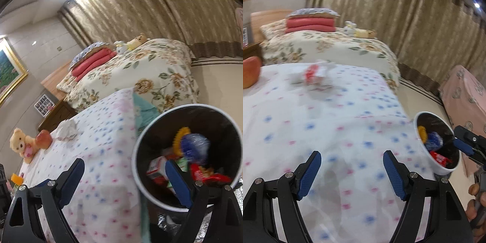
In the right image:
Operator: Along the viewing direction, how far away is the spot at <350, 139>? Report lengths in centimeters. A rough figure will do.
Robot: 17
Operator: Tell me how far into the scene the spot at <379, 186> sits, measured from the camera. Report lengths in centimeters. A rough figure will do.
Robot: 13
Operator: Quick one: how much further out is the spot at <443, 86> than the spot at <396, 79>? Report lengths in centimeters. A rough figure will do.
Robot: 82
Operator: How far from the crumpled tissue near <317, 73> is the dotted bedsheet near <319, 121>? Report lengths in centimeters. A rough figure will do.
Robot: 8
